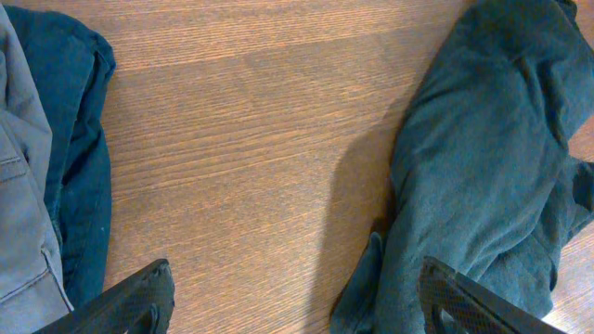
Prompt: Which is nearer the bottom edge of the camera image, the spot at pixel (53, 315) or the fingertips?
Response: The spot at pixel (53, 315) is nearer the bottom of the camera image than the fingertips.

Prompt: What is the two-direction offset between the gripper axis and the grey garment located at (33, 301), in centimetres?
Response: It's 12.9 centimetres to the left and 5.1 centimetres down.

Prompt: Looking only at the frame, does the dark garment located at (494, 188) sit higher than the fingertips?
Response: Yes.

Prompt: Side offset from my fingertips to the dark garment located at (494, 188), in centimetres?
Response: Around 17.5 centimetres to the right.

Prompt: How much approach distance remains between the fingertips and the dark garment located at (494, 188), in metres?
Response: Estimated 0.161 metres.

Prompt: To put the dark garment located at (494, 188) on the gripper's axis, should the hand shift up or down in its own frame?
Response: It's down.

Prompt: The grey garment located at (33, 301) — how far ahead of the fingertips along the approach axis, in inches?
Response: Approximately 1.3 inches.

